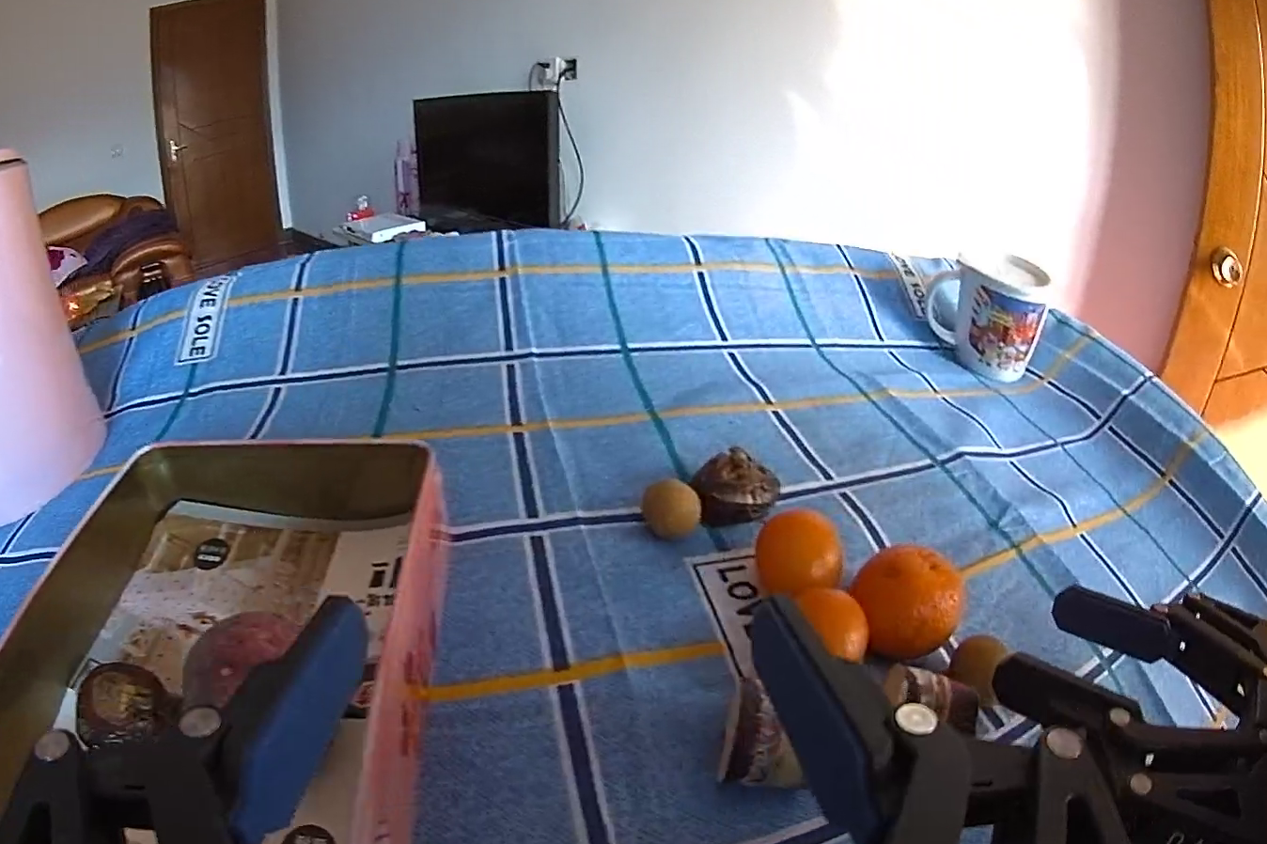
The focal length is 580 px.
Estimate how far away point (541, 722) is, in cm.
17.0
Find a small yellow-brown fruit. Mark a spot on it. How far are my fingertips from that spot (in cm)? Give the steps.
Where the fingertips would meet: at (556, 600), depth ≈ 13.1 cm
Small yellow-brown fruit: at (669, 505), depth ≈ 23.8 cm
Forward = object depth - fingertip depth = 23.8 - 13.1 = 10.7 cm
Right of the fingertips ≈ 4.7 cm
Down from the fingertips ≈ -1.2 cm
Distance = √(forward² + right² + down²) = √(10.7² + 4.7² + (-1.2)²) = 11.7 cm
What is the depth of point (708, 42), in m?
1.12
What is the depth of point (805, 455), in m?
0.30
